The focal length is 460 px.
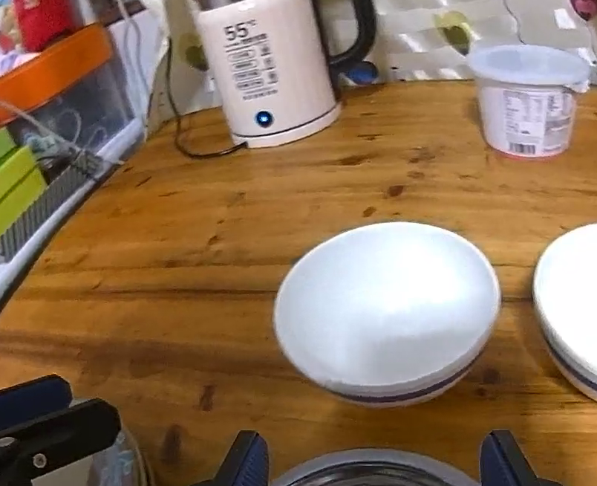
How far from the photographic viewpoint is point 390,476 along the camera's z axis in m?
0.17

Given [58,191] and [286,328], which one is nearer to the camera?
[286,328]

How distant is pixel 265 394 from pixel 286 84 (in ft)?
1.14

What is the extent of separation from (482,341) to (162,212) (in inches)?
15.11

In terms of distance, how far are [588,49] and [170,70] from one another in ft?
2.04

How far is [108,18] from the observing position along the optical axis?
0.72 meters

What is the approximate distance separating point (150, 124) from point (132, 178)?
5.79 inches

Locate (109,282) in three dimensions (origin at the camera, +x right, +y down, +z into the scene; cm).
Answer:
(-18.1, 3.1, 41.0)

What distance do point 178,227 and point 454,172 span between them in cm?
26.7

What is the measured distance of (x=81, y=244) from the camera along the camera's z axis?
1.614 ft

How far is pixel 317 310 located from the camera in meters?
0.23

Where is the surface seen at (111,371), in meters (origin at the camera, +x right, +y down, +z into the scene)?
(-0.145, 0.091, 0.318)

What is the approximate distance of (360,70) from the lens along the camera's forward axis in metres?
0.61

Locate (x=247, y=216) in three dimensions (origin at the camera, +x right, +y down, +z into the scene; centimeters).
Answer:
(-4.7, -2.5, 42.2)

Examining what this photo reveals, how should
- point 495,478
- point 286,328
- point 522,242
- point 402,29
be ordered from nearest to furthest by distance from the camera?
point 495,478 < point 286,328 < point 522,242 < point 402,29

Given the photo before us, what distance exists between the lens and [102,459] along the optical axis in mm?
224

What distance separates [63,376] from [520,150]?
0.44 m

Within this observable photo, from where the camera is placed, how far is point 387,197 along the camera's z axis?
0.39 meters

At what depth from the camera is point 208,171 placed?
20.76 inches

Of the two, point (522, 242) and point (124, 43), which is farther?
point (124, 43)

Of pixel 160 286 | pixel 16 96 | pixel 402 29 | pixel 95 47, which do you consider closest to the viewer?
pixel 160 286

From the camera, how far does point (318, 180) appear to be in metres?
0.44
